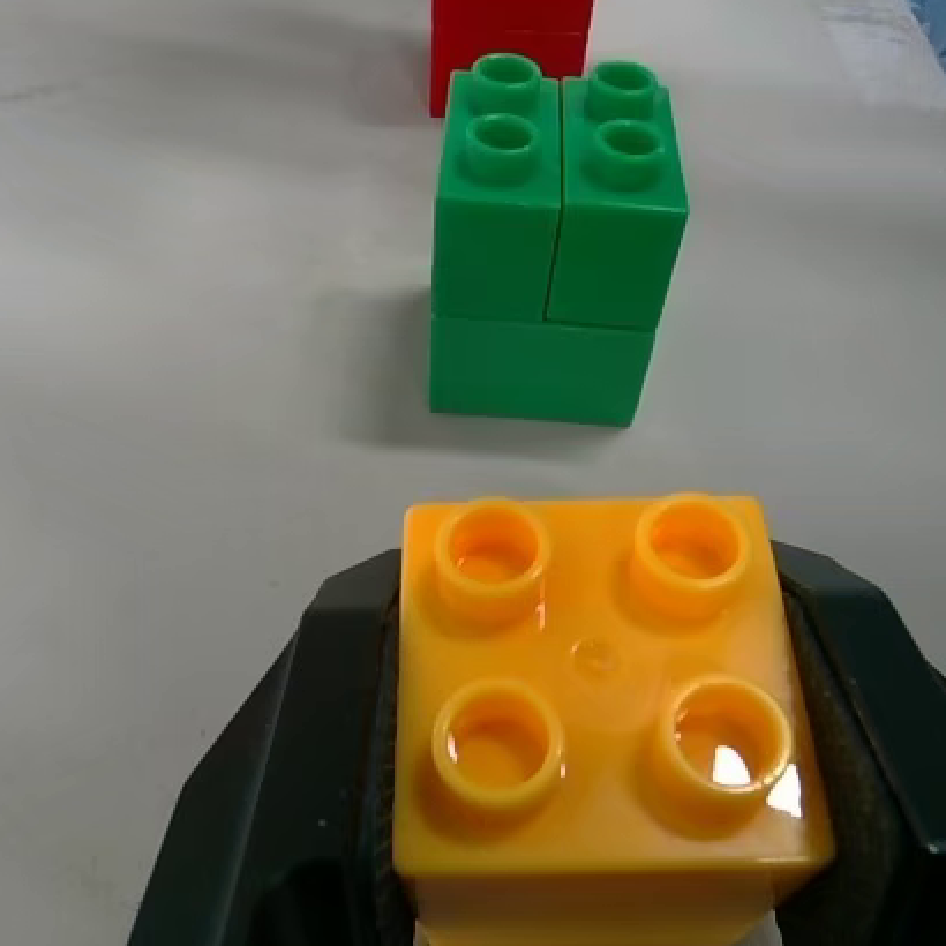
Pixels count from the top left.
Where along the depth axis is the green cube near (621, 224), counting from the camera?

0.108 m

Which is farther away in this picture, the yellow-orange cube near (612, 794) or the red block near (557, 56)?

The red block

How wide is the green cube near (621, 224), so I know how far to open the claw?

0.015 m

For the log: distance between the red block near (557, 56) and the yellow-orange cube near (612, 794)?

0.155 m

